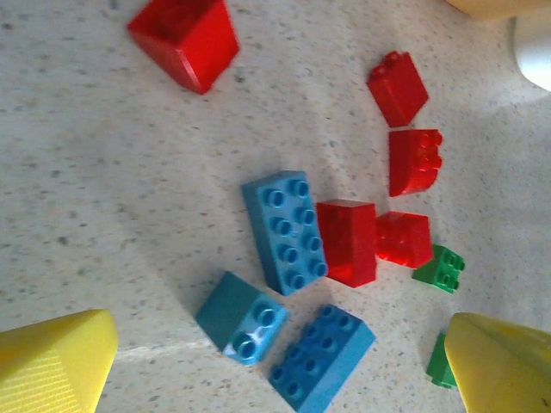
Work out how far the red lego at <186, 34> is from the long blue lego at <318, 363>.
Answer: They're about 0.182 m apart.
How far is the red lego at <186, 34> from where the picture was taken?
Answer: It's 0.134 m away.
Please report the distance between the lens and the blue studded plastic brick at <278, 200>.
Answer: Depth: 0.173 m.
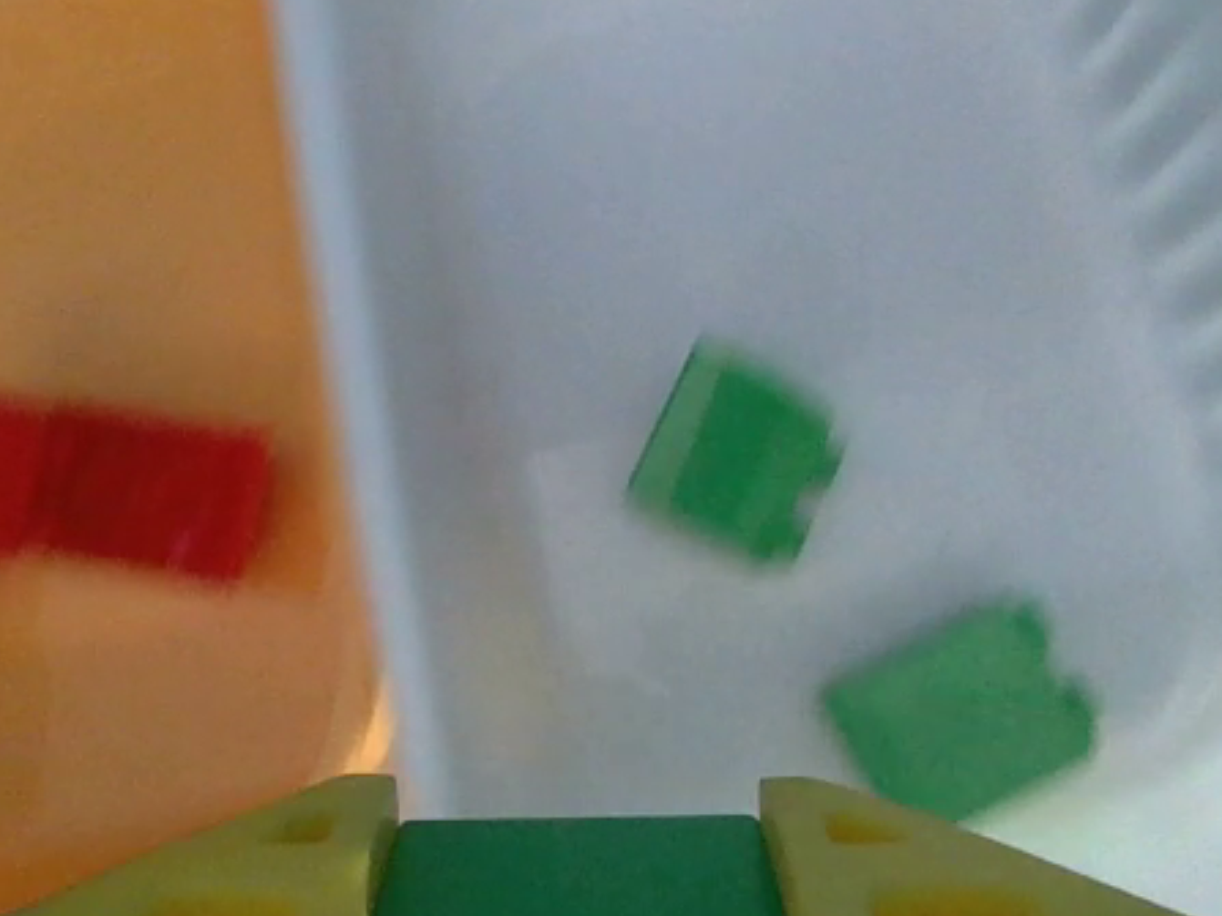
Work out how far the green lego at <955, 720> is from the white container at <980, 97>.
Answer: They're about 0.129 m apart.
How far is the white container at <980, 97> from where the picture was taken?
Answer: It's 0.225 m away.
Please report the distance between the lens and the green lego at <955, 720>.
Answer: Depth: 0.190 m.
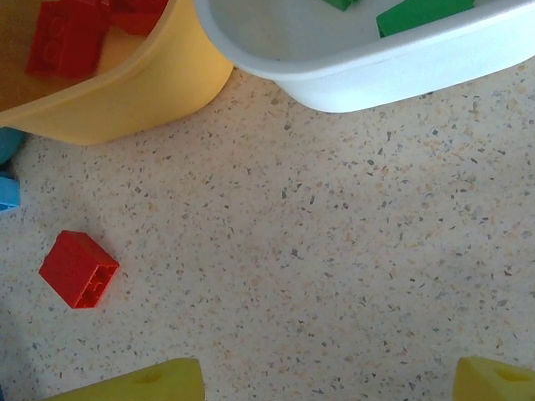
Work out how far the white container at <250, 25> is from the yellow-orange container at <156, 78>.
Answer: They're about 0.050 m apart.
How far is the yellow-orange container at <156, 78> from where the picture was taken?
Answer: It's 0.179 m away.
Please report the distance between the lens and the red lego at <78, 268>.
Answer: Depth: 0.226 m.
